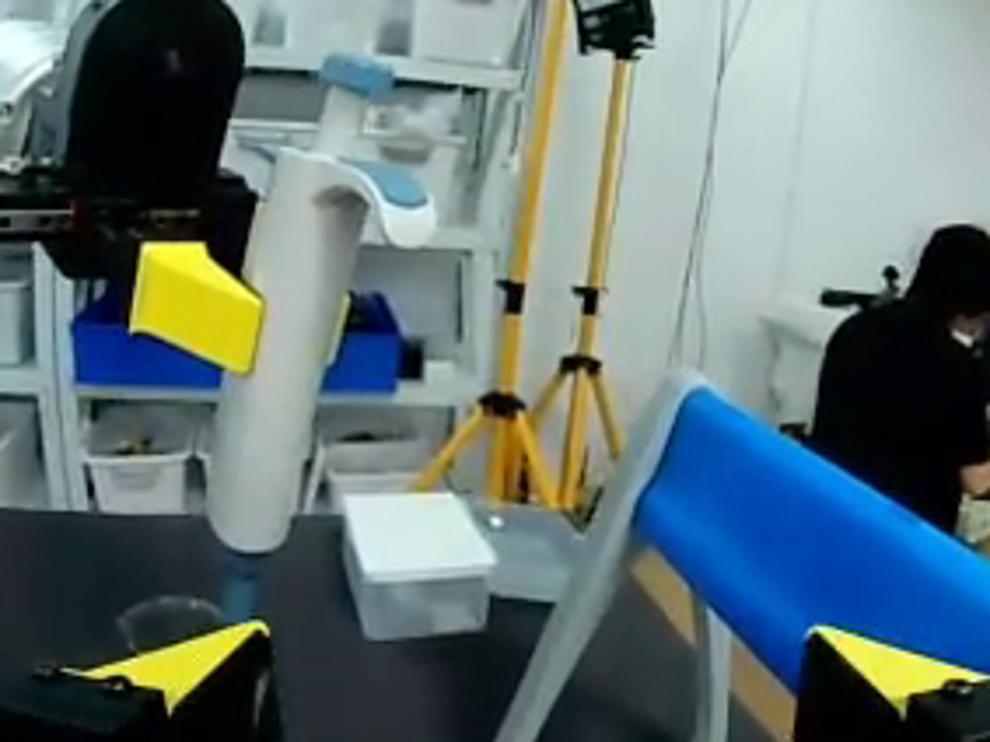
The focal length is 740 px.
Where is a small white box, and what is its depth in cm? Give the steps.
Position in the image: (414, 554)
Endpoints: (348, 567), (491, 567)
Size in pixels = 491 - 348 = 143 px
Real size ≈ 10.9 cm
Depth = focal length · real size / size in pixels = 740 · 10.9 / 143 = 56.4 cm
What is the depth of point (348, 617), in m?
0.558
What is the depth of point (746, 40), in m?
2.474
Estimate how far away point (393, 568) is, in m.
0.526
